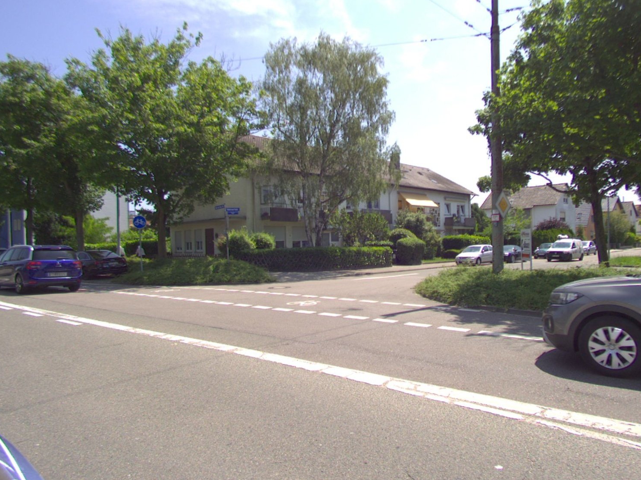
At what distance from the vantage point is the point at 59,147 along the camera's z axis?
26.8 m

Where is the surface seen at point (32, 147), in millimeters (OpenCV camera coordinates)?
(-15913, -4970, 25018)

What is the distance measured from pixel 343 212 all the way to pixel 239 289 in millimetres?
13568

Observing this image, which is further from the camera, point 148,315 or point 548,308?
point 148,315

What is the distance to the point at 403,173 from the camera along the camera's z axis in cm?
2446

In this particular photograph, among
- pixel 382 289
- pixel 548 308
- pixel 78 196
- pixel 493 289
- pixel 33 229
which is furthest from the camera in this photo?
pixel 33 229

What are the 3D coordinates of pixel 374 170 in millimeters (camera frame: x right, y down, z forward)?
(2885, -3566, 22434)

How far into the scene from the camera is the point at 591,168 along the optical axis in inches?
652

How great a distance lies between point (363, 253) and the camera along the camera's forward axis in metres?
26.2

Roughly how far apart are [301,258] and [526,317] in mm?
16108

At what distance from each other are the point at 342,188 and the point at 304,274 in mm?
5083

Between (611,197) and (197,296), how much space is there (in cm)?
1631

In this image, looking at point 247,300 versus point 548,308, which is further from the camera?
point 247,300

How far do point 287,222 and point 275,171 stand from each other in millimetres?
5385

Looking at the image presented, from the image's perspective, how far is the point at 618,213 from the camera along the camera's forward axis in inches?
2739

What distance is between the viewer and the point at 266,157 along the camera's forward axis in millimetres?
22921

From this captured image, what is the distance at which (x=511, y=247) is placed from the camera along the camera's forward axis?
137ft

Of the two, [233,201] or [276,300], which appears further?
[233,201]

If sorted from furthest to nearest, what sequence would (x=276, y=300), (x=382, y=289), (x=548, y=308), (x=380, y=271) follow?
1. (x=380, y=271)
2. (x=382, y=289)
3. (x=276, y=300)
4. (x=548, y=308)

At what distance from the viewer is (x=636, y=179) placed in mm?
16000

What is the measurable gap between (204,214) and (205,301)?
21.9 m

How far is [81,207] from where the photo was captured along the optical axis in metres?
28.6

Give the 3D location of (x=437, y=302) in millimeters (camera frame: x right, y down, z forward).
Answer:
(3192, 1657, 11499)
